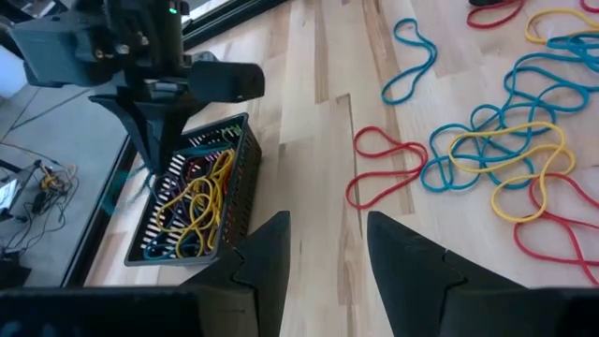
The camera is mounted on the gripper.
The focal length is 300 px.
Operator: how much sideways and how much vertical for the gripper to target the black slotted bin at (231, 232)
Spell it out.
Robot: Left by seven centimetres, down by nine centimetres.
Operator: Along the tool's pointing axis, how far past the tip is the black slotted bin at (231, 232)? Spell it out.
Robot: Thirteen centimetres.
